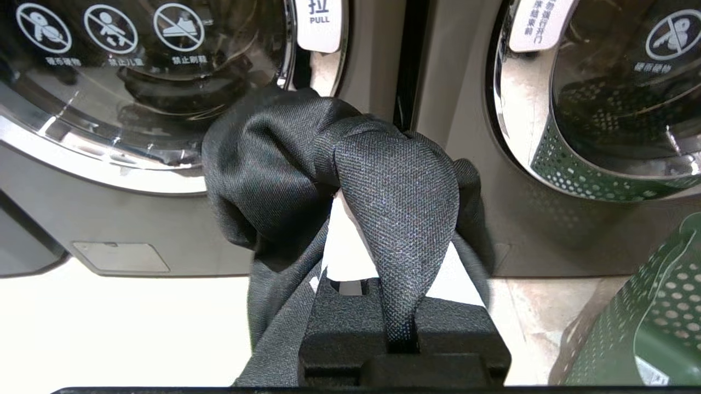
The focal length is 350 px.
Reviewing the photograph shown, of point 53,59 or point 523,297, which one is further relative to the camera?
point 523,297

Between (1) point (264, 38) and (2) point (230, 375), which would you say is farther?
(2) point (230, 375)

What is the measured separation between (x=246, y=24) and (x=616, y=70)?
1.470 ft

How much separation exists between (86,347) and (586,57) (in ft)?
3.238

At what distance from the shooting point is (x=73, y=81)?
0.445 m

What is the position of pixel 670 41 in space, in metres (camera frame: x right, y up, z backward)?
(0.363, 0.175, -0.403)

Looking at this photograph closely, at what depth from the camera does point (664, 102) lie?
45.4cm

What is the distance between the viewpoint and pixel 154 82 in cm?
45.1

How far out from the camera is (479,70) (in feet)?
1.437

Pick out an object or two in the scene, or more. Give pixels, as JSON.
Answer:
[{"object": "green perforated basket", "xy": [646, 322]}]

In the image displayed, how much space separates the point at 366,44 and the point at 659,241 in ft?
2.290

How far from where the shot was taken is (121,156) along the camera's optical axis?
20.60 inches

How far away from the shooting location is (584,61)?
41.9 cm

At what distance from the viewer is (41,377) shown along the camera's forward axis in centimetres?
67.4

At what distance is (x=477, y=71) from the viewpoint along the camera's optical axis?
1.439ft

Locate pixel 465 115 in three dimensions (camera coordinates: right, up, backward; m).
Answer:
(0.156, 0.111, -0.487)

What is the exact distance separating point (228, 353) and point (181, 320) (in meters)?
0.134

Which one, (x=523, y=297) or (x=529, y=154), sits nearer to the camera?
(x=529, y=154)
